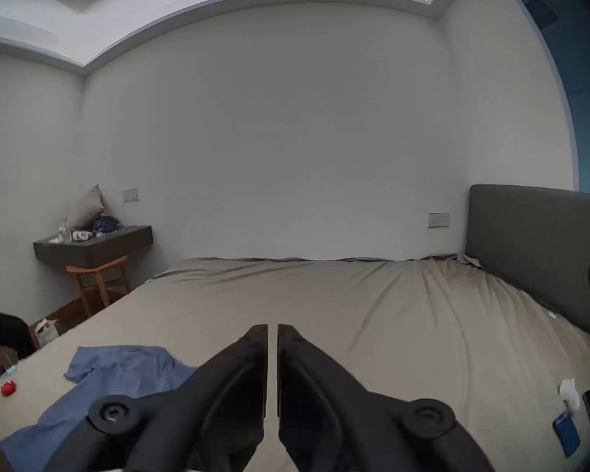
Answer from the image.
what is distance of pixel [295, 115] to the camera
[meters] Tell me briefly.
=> 1.180 m from the camera.
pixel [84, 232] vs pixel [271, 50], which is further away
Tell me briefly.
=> Pixel [271, 50] lies farther out.
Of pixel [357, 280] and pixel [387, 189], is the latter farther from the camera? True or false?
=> True.
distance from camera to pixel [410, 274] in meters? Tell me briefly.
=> Depth: 1.069 m.
